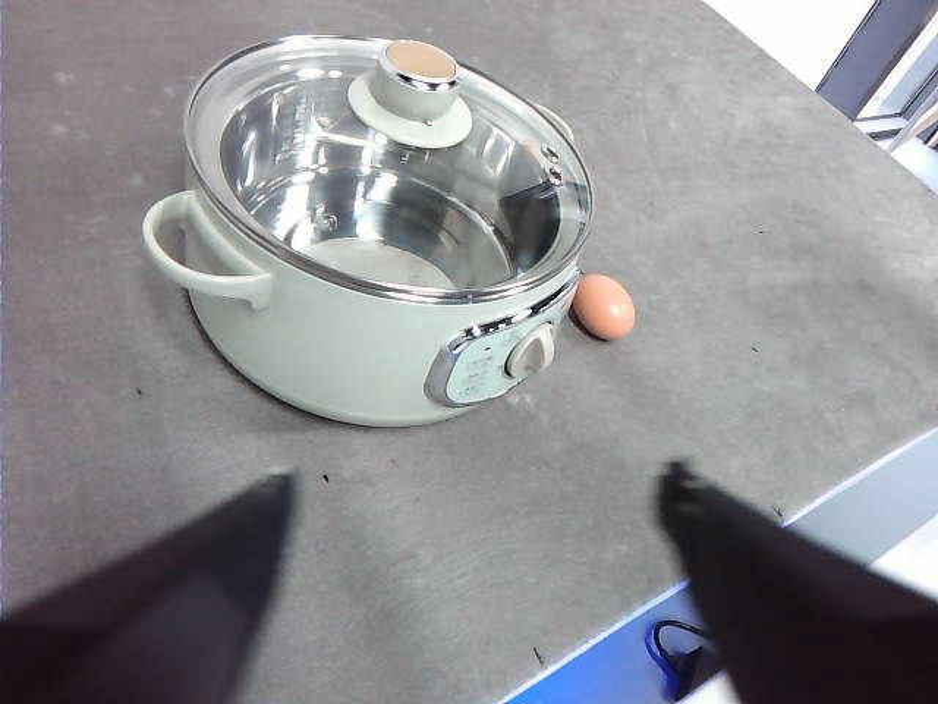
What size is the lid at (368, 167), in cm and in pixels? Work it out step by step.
Physical span: about 23.6 cm
Opposite edges: (190, 157), (588, 181)
Apparent span = sqrt((588 - 190)^2 + (181 - 157)^2) = 399 px
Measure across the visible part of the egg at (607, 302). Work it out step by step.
Physical span: about 4.3 cm
Opposite edges: (584, 326), (622, 288)
Apparent span = sqrt((622 - 584)^2 + (326 - 288)^2) = 54 px
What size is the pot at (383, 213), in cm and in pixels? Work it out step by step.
Physical span: about 22.0 cm
Opposite edges: (188, 158), (568, 305)
Apparent span = sqrt((568 - 188)^2 + (305 - 158)^2) = 407 px
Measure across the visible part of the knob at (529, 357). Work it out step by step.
Physical span: about 3.5 cm
Opposite edges: (512, 375), (553, 334)
Apparent span = sqrt((553 - 512)^2 + (375 - 334)^2) = 58 px
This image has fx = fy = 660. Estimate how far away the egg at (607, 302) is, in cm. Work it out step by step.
Depth = focal length * physical span / apparent span = 660 * 4.3 / 54 = 52.6 cm
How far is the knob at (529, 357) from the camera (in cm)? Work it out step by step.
Depth = focal length * physical span / apparent span = 660 * 3.5 / 58 = 39.8 cm
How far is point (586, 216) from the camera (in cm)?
41.3
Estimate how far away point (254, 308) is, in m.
0.34
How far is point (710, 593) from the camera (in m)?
0.11
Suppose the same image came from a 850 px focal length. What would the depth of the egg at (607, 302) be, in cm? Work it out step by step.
Depth = focal length * physical span / apparent span = 850 * 4.3 / 54 = 67.7 cm
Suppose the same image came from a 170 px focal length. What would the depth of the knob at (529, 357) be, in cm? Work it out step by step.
Depth = focal length * physical span / apparent span = 170 * 3.5 / 58 = 10.3 cm
